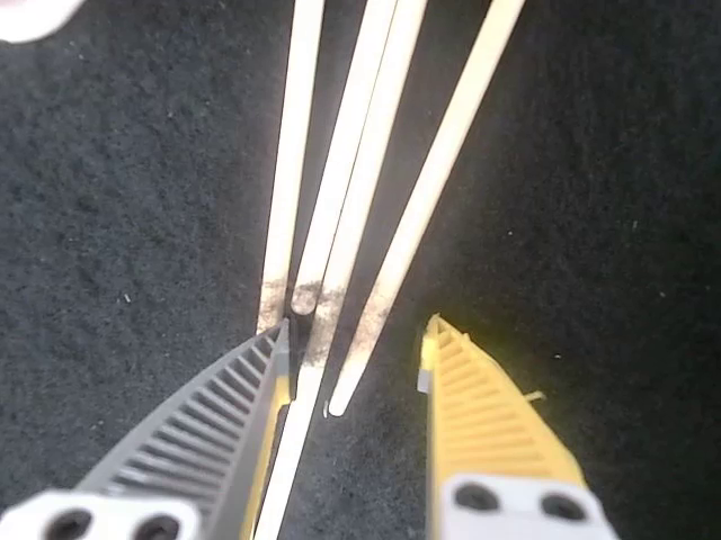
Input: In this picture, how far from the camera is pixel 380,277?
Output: I'd say 12.2 cm.
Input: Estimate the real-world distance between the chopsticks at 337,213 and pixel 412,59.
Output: Around 3.8 cm, point to point.
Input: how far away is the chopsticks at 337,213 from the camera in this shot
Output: Somewhere near 12.0 cm.
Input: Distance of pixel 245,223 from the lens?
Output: Depth: 12.4 cm.
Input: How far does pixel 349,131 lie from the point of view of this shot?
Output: Around 11.5 cm.
